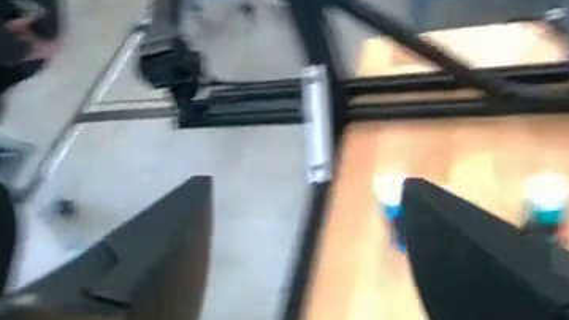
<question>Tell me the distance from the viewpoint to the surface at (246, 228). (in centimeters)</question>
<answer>175.0 cm</answer>
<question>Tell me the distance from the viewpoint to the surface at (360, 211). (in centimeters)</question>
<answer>63.8 cm</answer>
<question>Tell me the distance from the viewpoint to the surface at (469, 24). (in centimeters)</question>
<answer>199.9 cm</answer>
